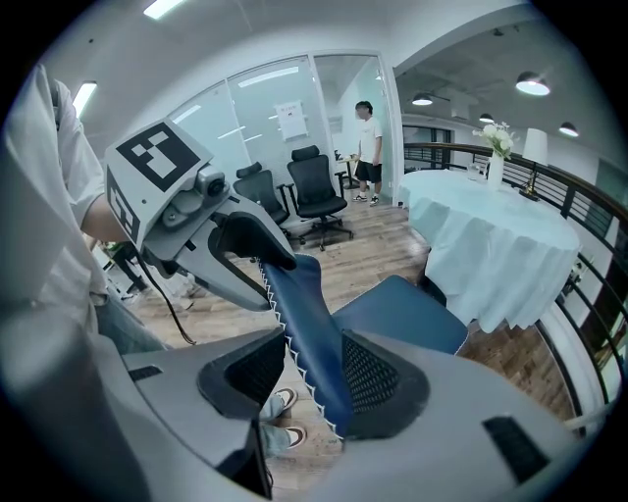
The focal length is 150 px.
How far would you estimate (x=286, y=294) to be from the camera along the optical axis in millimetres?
136

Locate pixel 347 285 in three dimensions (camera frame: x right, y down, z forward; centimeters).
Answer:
(26.5, 23.8, 115.6)

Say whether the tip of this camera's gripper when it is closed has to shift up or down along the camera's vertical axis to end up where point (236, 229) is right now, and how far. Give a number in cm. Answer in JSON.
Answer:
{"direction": "up", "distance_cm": 8.3}

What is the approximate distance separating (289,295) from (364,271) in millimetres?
1200

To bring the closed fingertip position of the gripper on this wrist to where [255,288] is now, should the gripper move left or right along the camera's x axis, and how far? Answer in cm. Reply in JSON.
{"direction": "left", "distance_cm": 4.7}

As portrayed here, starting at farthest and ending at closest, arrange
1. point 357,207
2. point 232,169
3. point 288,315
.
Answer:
1. point 357,207
2. point 232,169
3. point 288,315

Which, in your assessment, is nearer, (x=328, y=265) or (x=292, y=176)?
(x=328, y=265)

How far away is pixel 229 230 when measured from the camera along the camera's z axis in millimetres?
148

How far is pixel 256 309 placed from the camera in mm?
127

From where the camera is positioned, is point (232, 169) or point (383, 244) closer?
point (383, 244)

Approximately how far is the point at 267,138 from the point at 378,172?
1808 mm

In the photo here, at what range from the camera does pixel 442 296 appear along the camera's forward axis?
0.819 m

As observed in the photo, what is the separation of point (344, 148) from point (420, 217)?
4170 millimetres

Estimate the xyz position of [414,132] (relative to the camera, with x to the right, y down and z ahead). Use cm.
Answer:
(324.5, -401.7, 342.6)

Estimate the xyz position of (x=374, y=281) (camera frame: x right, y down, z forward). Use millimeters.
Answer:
(477, 206, 1127)

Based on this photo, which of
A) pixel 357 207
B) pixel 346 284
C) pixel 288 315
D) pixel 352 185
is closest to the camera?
pixel 288 315

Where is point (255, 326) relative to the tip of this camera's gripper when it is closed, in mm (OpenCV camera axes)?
(-435, 477, 897)

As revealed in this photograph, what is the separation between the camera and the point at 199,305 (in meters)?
1.290

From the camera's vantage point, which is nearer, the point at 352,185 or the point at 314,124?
the point at 314,124

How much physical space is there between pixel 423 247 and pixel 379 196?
160.8 cm

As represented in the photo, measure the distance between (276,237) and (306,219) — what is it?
6.842 ft

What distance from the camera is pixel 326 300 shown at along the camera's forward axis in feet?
3.581

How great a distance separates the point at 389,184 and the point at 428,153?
4213 mm

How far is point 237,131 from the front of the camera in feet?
4.757

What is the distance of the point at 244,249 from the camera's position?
0.585 feet

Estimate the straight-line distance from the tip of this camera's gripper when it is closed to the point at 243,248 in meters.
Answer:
0.126

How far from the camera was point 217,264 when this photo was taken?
10.9 cm
